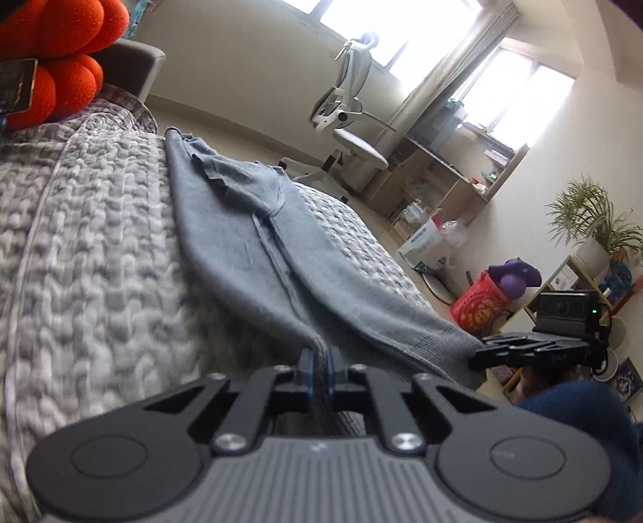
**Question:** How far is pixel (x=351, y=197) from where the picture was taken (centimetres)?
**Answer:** 242.1

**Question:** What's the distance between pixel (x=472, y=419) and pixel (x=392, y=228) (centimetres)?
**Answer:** 230.5

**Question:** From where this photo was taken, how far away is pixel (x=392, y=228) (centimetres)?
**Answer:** 225.5

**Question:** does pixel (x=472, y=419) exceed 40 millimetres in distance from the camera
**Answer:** yep

